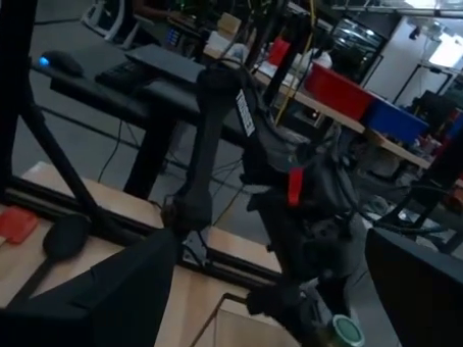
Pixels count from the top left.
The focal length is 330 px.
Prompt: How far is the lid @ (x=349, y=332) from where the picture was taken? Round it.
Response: Maybe 40 cm.

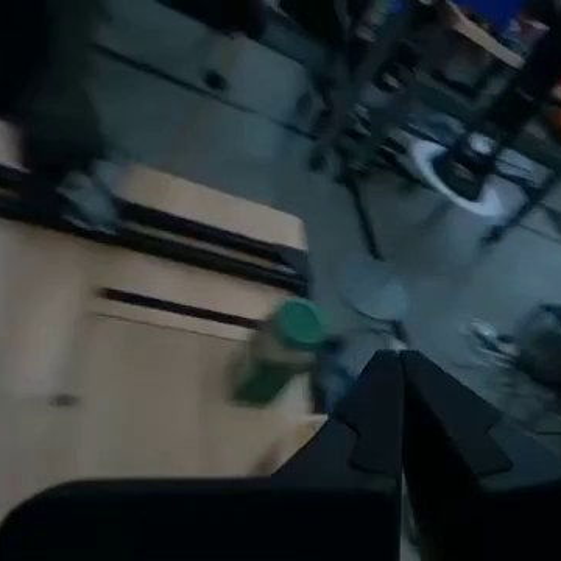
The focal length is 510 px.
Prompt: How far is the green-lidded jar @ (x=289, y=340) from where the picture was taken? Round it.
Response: Maybe 38 cm.

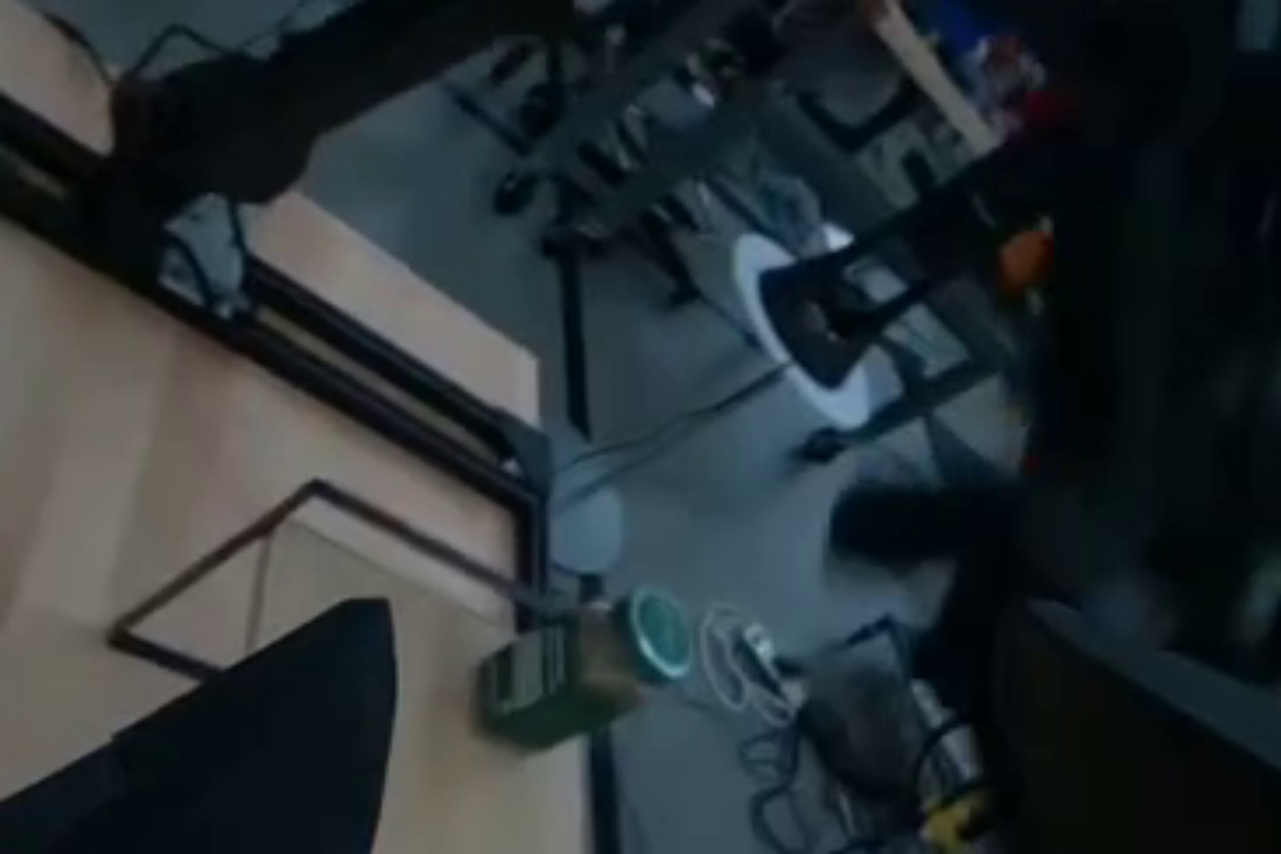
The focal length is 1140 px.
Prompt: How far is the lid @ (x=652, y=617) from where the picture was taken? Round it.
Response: Maybe 51 cm.

